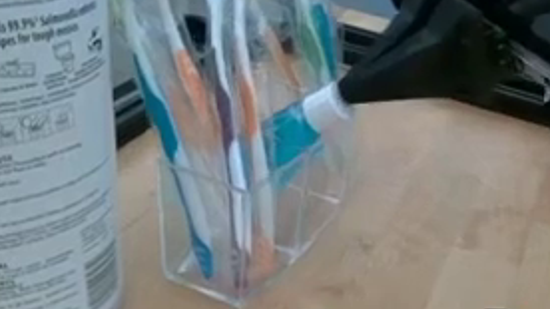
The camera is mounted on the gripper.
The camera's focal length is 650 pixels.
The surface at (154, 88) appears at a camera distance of 299 mm.
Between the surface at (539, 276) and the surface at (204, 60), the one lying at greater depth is the surface at (539, 276).
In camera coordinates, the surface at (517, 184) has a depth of 497 mm.
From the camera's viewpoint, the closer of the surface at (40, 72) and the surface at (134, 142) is the surface at (40, 72).
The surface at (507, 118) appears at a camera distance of 596 mm.
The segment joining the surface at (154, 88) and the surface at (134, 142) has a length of 215 mm.
